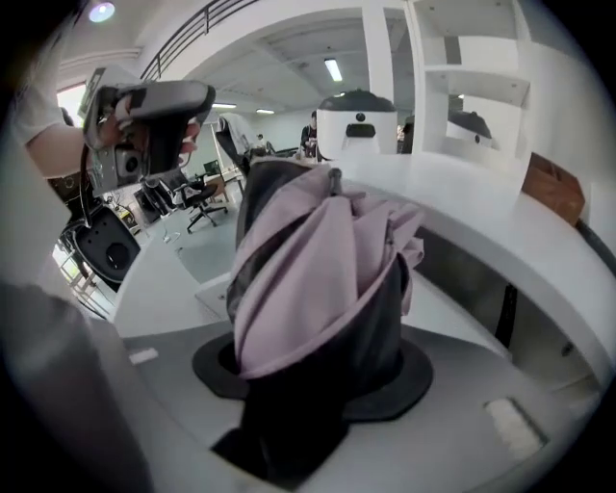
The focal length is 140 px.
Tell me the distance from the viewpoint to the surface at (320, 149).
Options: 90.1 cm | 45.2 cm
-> 90.1 cm
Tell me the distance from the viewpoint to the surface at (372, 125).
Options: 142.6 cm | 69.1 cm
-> 69.1 cm
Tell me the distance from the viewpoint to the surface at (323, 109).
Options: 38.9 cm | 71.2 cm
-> 71.2 cm
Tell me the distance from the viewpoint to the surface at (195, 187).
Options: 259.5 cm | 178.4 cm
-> 178.4 cm
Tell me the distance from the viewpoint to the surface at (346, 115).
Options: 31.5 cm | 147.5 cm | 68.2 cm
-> 68.2 cm
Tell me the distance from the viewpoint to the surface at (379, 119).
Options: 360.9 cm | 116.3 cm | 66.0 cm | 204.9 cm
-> 66.0 cm
